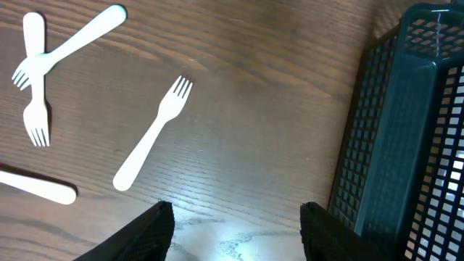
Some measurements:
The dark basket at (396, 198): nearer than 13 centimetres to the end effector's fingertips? No
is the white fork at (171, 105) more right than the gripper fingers No
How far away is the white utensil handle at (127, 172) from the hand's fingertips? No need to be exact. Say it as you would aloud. Twenty-four centimetres
